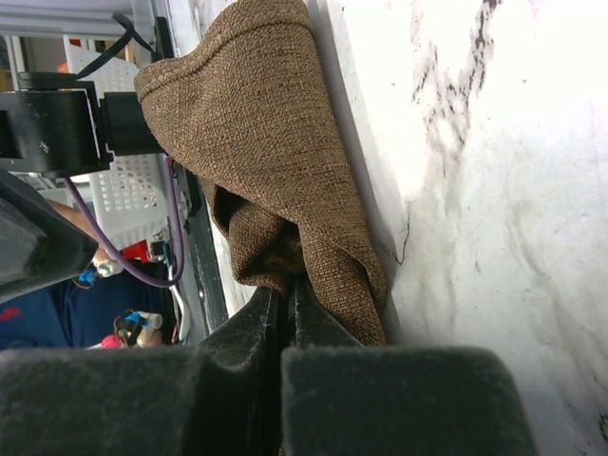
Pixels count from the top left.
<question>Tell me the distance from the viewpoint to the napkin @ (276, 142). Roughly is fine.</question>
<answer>approximately 11 cm</answer>
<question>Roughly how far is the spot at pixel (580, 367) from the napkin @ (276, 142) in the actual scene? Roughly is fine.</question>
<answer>approximately 9 cm</answer>
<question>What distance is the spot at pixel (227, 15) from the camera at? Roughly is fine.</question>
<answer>approximately 11 cm</answer>
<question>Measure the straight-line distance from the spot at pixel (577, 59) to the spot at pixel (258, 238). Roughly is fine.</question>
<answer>approximately 10 cm</answer>
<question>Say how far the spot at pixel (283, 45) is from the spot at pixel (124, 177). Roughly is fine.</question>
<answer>approximately 57 cm</answer>
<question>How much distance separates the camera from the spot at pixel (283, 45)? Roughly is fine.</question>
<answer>approximately 11 cm</answer>
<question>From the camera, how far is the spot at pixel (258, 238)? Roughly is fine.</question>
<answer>approximately 13 cm</answer>
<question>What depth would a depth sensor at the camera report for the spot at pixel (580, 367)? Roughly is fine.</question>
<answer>approximately 6 cm</answer>
